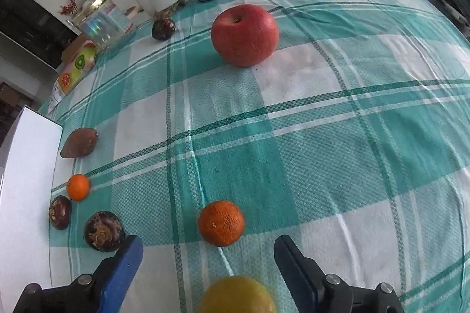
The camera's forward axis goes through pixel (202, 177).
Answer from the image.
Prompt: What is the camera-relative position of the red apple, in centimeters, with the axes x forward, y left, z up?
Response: (14.1, -3.3, 13.1)

